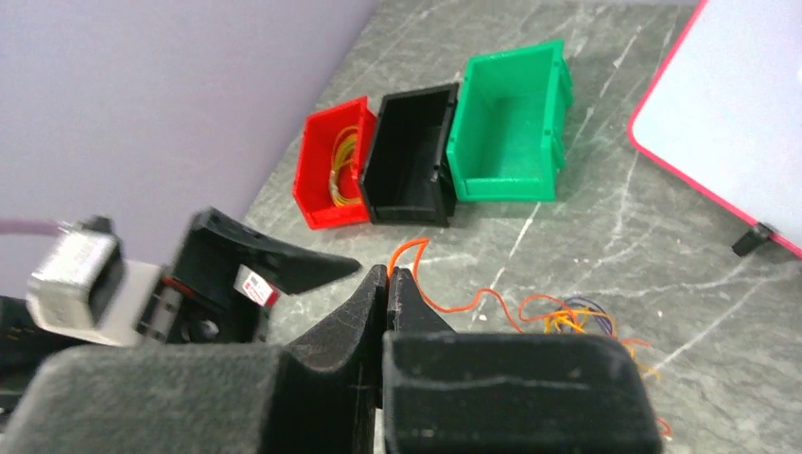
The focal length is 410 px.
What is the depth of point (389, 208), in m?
0.548
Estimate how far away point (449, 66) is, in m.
0.652
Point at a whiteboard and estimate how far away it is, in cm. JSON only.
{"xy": [717, 118], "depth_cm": 37.3}
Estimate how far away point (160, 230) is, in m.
0.700
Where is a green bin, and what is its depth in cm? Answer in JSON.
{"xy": [505, 148], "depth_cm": 54.1}
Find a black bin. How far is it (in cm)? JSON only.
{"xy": [405, 182], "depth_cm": 60.8}
